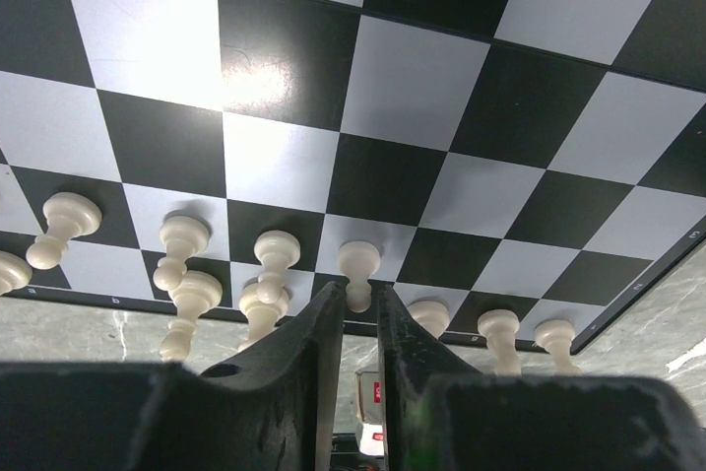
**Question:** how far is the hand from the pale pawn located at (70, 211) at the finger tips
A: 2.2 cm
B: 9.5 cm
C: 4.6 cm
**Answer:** B

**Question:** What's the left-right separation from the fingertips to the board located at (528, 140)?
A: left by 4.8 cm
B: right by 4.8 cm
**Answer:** B

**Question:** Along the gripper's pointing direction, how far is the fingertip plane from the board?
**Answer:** 1.7 cm

